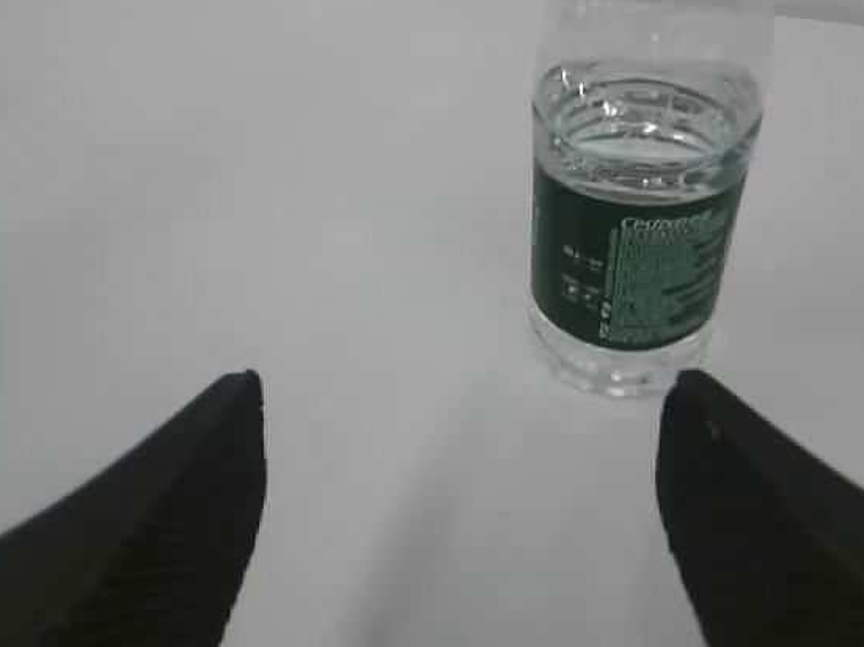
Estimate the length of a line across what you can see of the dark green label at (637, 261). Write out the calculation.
True span: about 5.4 cm
Edge pixels: (533, 253), (723, 269)
Apparent span = sqrt((723 - 533)^2 + (269 - 253)^2) = 191 px
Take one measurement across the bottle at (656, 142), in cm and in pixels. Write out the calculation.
True span: about 5.7 cm
Edge pixels: (532, 127), (750, 154)
Apparent span = sqrt((750 - 532)^2 + (154 - 127)^2) = 220 px
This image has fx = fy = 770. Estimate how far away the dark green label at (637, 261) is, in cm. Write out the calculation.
Distance from the camera = focal length * true span / apparent span = 770 * 5.4 / 191 = 21.8 cm
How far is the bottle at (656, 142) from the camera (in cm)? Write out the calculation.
Distance from the camera = focal length * true span / apparent span = 770 * 5.7 / 220 = 19.9 cm
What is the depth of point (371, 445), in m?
0.236
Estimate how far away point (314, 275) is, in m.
0.298
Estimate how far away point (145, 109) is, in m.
0.401
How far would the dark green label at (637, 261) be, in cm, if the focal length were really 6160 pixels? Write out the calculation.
Distance from the camera = focal length * true span / apparent span = 6160 * 5.4 / 191 = 174.2 cm
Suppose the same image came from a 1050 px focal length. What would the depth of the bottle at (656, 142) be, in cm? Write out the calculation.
Distance from the camera = focal length * true span / apparent span = 1050 * 5.7 / 220 = 27.2 cm
